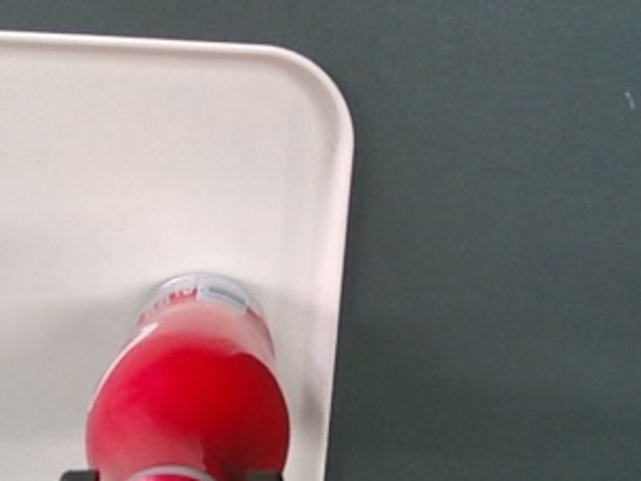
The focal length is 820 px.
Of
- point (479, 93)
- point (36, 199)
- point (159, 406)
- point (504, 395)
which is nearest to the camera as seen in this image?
point (159, 406)

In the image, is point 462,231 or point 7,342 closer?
point 7,342

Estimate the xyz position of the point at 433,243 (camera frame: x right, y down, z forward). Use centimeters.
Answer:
(4.3, 0.1, 32.8)

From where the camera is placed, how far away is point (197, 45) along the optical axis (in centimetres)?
29.4

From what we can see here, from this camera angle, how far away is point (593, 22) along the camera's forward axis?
12.66 inches

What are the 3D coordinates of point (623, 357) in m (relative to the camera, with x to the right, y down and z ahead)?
(0.122, 0.048, 0.351)

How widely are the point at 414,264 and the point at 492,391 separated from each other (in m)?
0.064

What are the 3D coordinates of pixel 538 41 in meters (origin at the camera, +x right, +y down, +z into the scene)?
(0.081, -0.075, 0.319)

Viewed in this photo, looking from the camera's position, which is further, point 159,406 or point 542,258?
point 542,258

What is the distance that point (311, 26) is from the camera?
0.304 metres

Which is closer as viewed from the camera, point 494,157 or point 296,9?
point 296,9

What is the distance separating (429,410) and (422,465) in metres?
0.024

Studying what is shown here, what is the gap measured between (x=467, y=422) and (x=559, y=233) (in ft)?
0.281

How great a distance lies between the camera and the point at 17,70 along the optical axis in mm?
288

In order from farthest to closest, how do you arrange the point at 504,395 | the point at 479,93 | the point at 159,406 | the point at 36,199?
the point at 504,395, the point at 479,93, the point at 36,199, the point at 159,406

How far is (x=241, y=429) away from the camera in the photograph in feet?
0.611

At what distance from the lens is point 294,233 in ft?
1.040

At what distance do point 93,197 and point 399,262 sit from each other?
12.2 cm

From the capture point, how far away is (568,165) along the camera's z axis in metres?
0.331

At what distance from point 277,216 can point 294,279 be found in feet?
0.086

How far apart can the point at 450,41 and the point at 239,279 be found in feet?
0.396

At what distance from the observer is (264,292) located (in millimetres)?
319

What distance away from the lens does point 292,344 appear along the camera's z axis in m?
0.325
